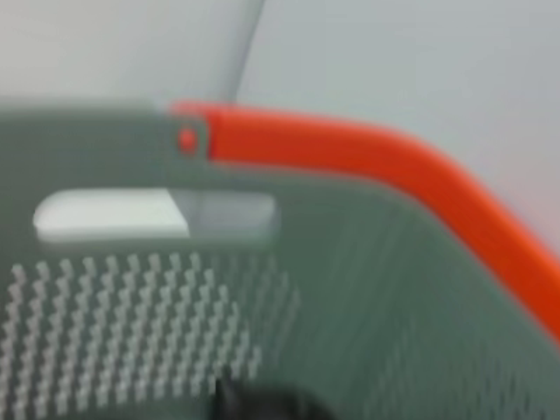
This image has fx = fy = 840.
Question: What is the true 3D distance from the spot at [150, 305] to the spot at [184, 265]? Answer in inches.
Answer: 1.0 inches

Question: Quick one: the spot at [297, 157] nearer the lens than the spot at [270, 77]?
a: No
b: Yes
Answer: b

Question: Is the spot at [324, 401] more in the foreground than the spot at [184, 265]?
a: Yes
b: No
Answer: b

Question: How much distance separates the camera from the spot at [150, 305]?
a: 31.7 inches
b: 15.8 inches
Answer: b

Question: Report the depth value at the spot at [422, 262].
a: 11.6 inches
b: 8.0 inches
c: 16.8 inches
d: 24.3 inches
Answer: c

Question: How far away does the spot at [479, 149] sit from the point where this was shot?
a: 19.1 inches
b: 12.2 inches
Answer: a

